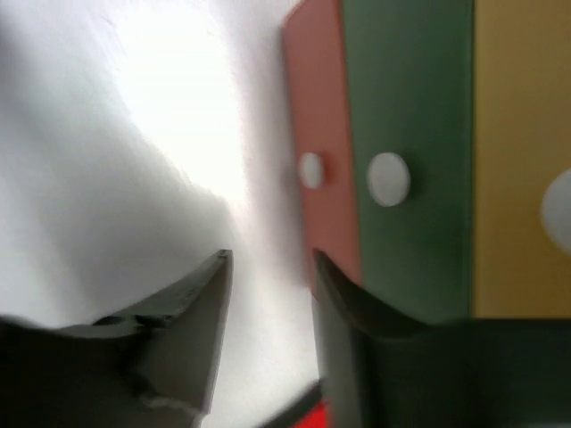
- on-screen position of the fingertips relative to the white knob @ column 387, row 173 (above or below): Below
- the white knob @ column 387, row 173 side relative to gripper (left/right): Right
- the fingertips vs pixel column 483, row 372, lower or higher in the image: Higher
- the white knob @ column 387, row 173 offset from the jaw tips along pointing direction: 2.1 centimetres
